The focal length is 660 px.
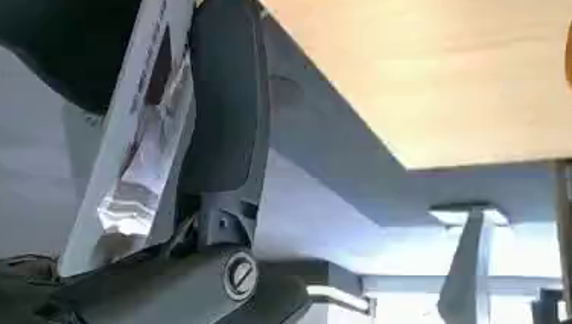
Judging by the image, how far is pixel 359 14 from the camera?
36.7 centimetres

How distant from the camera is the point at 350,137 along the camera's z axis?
9.400ft

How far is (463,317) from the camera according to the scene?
3565 mm

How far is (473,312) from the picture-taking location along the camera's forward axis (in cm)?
355.0

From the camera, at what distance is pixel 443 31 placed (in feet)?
1.259

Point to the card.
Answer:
(172, 25)

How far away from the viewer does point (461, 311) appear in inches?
141.33

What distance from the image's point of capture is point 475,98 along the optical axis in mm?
471
